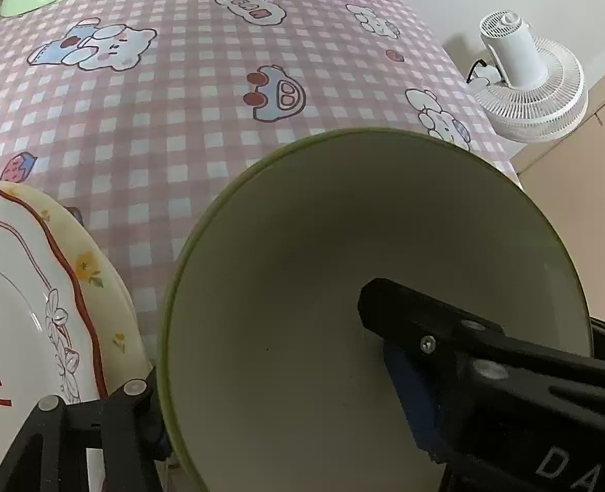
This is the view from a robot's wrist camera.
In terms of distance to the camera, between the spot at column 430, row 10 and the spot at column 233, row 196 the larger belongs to the spot at column 430, row 10.
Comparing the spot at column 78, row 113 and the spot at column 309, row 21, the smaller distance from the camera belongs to the spot at column 78, row 113.
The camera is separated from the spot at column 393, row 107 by 25 cm.
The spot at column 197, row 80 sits 21 cm from the camera.
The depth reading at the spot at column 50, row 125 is 16 cm.
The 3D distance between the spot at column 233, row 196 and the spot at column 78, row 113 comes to 19 cm.
